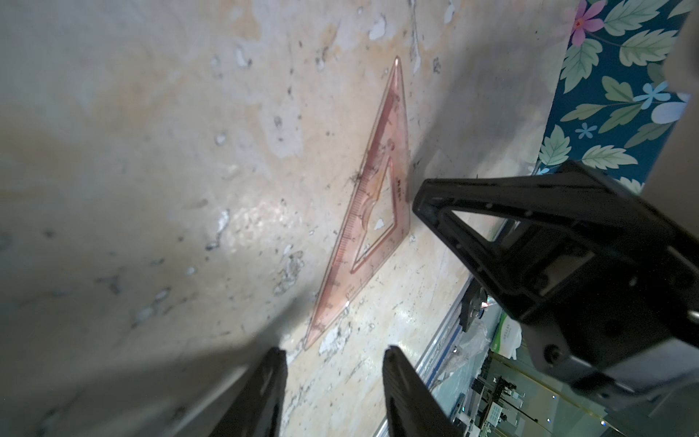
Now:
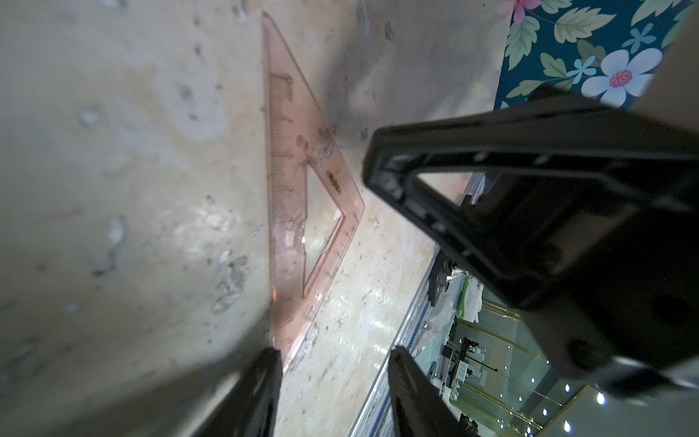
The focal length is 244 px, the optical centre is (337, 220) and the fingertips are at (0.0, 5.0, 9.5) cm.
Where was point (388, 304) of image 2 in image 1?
[418, 319]
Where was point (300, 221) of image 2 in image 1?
[346, 228]
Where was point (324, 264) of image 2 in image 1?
[363, 269]
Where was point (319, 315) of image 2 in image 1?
[353, 315]
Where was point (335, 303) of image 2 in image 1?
[368, 307]
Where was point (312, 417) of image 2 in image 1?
[338, 413]
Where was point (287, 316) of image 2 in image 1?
[325, 308]
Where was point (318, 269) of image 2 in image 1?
[357, 272]
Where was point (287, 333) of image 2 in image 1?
[323, 323]
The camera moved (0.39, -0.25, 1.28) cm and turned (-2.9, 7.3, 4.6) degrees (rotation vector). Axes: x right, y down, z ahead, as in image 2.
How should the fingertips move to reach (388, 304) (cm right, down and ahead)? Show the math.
Match in image 1: (418, 319)
Lens distortion: small
Without the rotation = (418, 319) rotated by (2.9, -7.3, -4.6) degrees = (390, 297)
Shift in y = 297 - 304 = -7 px, too small to triangulate
Depth ≈ 19.5 cm
Right of the camera ≈ 4.1 cm
Down from the camera ≈ 6.3 cm
Offset = (right, down, depth) - fingertips = (4.1, 6.3, 19.5) - (0.0, 5.0, 9.5) = (4.1, 1.3, 10.0) cm
Would closing now pinch that exact spot? no
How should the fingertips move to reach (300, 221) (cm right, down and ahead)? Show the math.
Match in image 1: (346, 228)
Lens distortion: small
Without the rotation = (346, 228) rotated by (2.9, -7.3, -4.6) degrees = (315, 216)
Shift in x = 315 - 300 = 15 px
Pixels from centre = 315 - 337 = -22 px
Depth = (focal length · move right - pixels from centre · move ahead) / shift = (244 · 0.39 - (-22) · 1.28) / 15 = (95.16 - (-28.16)) / 15 = 123.32 / 15 = 8.2 cm
Right of the camera = (x - centre x) · depth / focal length = (300 - 337) · 8.2 / 244 = -1.2 cm
Down from the camera = (y - centre y) · depth / focal length = (221 - 220) · 8.2 / 244 = 0.0 cm
Offset = (right, down, depth) - fingertips = (-1.2, 0.0, 8.2) - (0.0, 5.0, 9.5) = (-1.2, -5.0, -1.3) cm
Would closing now pinch that exact spot? no
